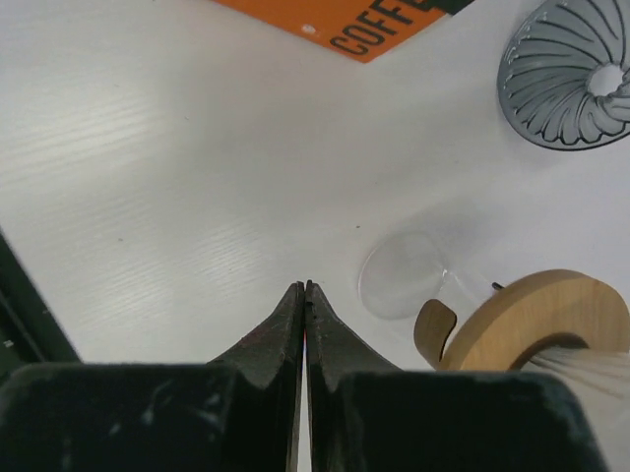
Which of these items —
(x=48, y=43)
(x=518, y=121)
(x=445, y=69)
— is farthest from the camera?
(x=518, y=121)

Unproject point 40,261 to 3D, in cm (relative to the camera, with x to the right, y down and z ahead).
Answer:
(-17.1, 1.4, 23.8)

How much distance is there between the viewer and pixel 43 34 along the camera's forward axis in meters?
0.204

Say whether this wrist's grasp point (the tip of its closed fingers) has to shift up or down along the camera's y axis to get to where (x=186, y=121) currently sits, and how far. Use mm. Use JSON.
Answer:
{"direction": "up", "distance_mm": 93}

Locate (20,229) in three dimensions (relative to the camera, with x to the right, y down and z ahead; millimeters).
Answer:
(-177, -6, 229)

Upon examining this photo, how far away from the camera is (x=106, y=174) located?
234 millimetres

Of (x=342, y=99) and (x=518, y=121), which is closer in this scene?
(x=342, y=99)

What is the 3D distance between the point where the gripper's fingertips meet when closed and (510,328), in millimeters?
98

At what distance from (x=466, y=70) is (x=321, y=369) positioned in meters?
0.283

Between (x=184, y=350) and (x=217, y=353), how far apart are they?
0.079ft

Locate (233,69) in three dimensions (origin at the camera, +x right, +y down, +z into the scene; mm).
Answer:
(-50, -105, 237)

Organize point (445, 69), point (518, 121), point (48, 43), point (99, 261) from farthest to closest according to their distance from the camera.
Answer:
1. point (518, 121)
2. point (445, 69)
3. point (99, 261)
4. point (48, 43)

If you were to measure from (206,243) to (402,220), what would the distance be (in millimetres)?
151

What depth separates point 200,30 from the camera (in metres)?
0.225

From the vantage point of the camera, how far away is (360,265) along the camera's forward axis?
30.9cm

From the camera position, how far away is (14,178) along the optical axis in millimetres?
220

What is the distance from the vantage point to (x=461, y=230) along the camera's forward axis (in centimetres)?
32.9

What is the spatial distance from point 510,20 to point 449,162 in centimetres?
11.1

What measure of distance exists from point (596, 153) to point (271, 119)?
301 mm

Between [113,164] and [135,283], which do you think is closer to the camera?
[113,164]

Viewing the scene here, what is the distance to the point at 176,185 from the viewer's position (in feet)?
0.814

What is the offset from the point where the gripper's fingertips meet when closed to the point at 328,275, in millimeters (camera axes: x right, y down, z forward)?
(14, 9, 154)

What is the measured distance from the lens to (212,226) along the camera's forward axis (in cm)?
26.3

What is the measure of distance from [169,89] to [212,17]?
4.9 cm

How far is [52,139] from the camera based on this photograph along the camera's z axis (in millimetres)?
220

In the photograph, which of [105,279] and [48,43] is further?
[105,279]

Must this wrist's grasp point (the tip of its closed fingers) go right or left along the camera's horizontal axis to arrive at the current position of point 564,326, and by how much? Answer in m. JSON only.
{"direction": "right", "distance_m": 0.124}
